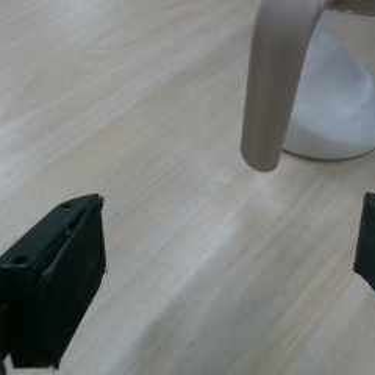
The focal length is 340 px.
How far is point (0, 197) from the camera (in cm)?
17.0
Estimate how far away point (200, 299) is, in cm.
13.6
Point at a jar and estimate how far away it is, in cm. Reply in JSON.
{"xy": [350, 118], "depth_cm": 17.8}
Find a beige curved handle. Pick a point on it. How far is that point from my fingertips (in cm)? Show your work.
Where the fingertips would meet: at (233, 210), depth ~ 11.4 cm
Beige curved handle: at (272, 86), depth ~ 11.3 cm
Forward = object depth - fingertip depth = 11.3 - 11.4 = -0.1 cm
Right of the fingertips ~ 1.3 cm
Down from the fingertips ~ -4.1 cm
Distance = sqrt(forward**2 + right**2 + down**2) = sqrt((-0.1)**2 + 1.3**2 + (-4.1)**2) = 4.3 cm
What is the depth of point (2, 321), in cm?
6.2
